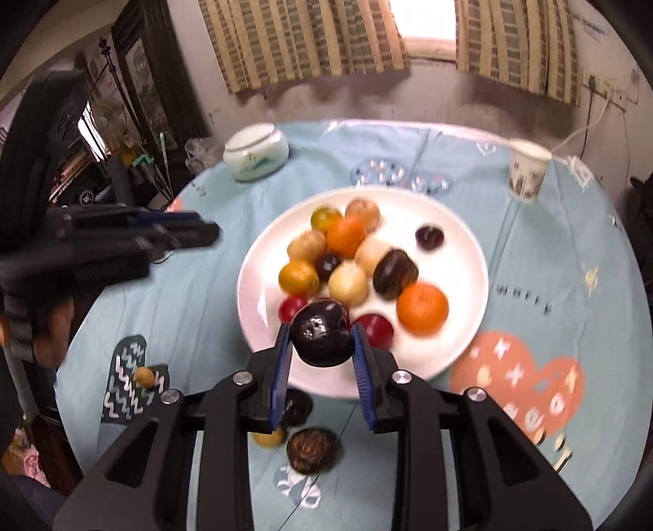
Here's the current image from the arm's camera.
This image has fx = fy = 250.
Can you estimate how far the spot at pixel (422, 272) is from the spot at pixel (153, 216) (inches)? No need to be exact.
10 in or so.
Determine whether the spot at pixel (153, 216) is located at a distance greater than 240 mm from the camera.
Nope
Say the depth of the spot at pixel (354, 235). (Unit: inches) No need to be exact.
10 in from the camera.
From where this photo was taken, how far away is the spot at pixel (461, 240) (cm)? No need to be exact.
24 cm, roughly.
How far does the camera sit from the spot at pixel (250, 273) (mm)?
Maybe 270 mm.
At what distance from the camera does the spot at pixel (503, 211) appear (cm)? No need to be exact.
28 cm.
